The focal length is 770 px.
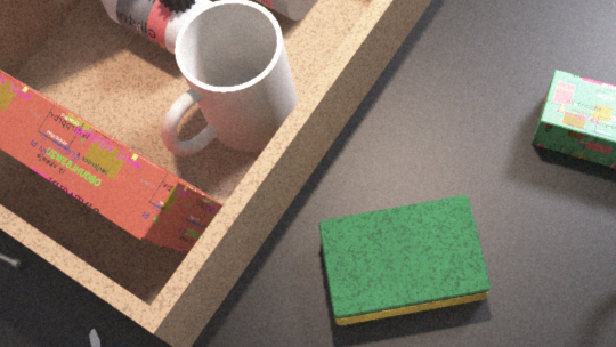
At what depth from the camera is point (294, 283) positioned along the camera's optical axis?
53.3 cm

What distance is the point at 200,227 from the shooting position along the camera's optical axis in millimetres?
522

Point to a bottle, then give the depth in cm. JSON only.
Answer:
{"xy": [137, 1], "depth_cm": 57.7}

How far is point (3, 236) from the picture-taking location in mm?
569

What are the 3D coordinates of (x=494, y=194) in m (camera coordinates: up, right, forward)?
(-0.015, 0.133, 0.542)

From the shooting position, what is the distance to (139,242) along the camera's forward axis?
0.55m

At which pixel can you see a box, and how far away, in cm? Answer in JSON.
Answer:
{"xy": [82, 159], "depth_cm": 47.5}

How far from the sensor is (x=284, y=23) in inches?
24.08

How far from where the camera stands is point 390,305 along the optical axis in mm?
492

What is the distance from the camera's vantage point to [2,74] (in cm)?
50.0

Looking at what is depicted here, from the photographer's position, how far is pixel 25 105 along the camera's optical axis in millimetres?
491

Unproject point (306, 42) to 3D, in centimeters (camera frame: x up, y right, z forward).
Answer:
(10.3, -0.1, 60.3)
